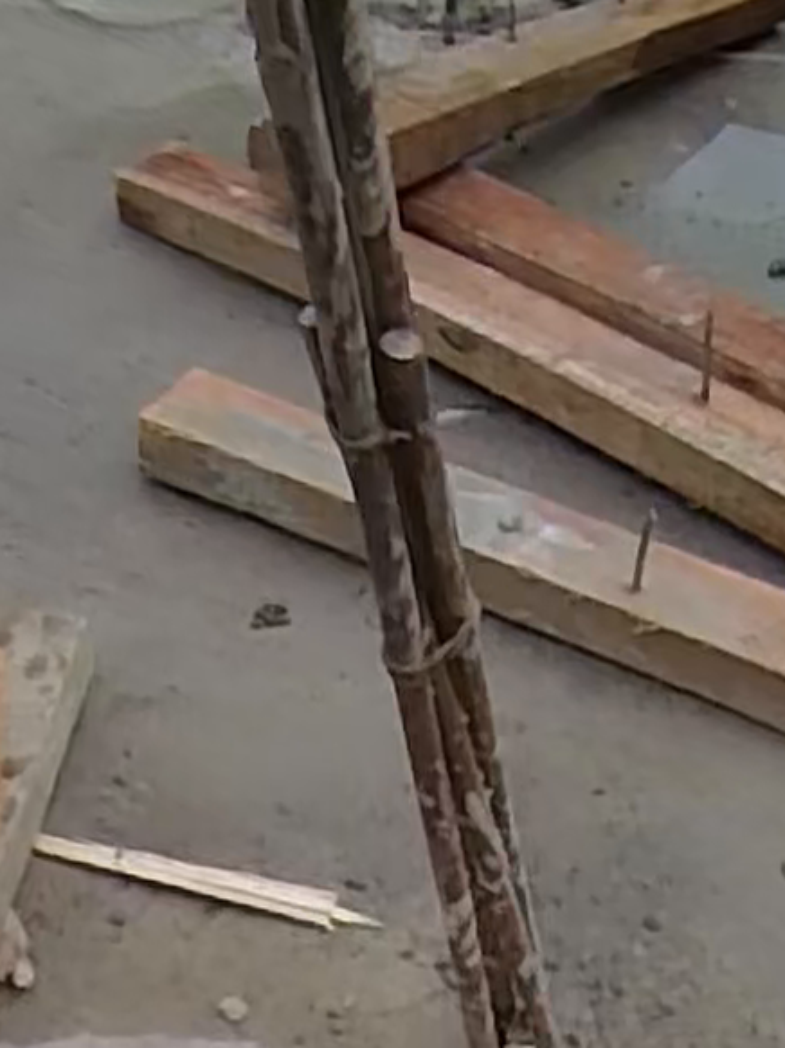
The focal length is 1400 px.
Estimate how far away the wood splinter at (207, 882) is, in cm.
59.4
